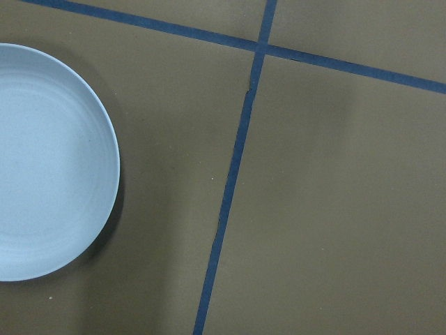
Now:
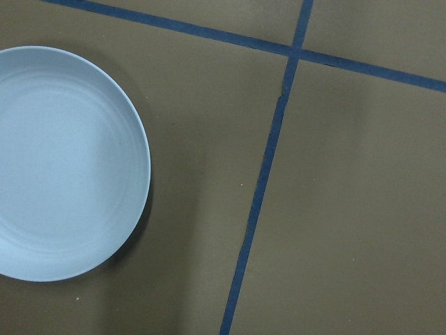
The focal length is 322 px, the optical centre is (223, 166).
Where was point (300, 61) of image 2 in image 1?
[266, 56]
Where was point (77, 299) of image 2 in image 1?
[50, 298]
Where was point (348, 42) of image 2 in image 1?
[312, 37]
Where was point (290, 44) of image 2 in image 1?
[256, 39]
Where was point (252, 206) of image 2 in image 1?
[223, 200]
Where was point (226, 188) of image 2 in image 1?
[197, 182]
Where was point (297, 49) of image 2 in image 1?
[263, 45]
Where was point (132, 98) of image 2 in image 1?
[101, 95]
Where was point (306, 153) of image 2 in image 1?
[274, 146]
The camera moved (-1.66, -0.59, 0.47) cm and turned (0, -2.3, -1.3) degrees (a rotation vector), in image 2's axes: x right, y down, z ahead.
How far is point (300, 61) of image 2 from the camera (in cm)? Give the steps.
Same point in image 1: (266, 56)
Lens distortion: small
Corrected for the turn = (266, 56) rotated by (0, 2.3, 1.3) degrees = (282, 56)
Disparity in x = 282 − 300 = -18 px
Pixels from centre = 282 − 223 = 59 px
Depth = (focal length × move right − pixels from centre × move ahead) / disparity = (322 × (-1.66) − 59 × 0.47) / (-18) = (-534.52 − 27.73) / (-18) = -562.25 / (-18) = 31.2 cm
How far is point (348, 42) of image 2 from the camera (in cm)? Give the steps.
Same point in image 1: (312, 37)
Lens distortion: small
Corrected for the turn = (312, 37) rotated by (0, 2.3, 1.3) degrees = (329, 38)
Disparity in x = 329 − 348 = -19 px
Pixels from centre = 329 − 223 = 106 px
Depth = (focal length × move right − pixels from centre × move ahead) / disparity = (322 × (-1.66) − 106 × 0.47) / (-19) = (-534.52 − 49.82) / (-19) = -584.34 / (-19) = 30.8 cm
